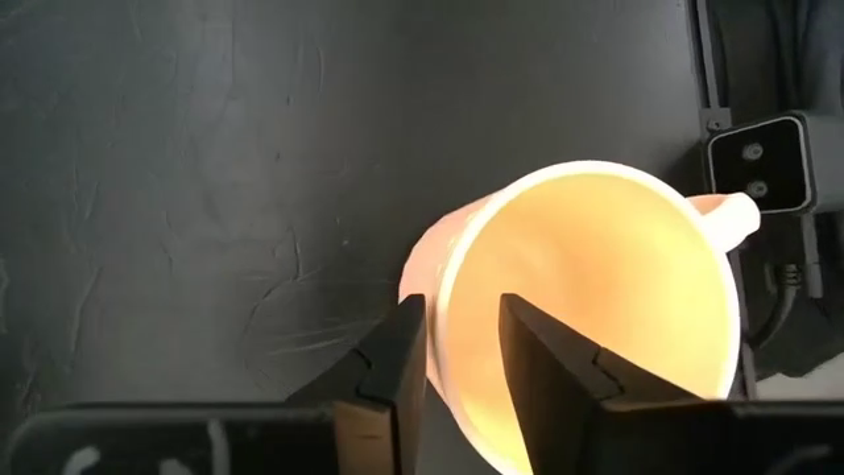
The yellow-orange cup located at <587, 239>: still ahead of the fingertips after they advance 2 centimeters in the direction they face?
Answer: Yes.
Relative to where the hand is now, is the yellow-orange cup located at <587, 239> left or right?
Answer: Right.
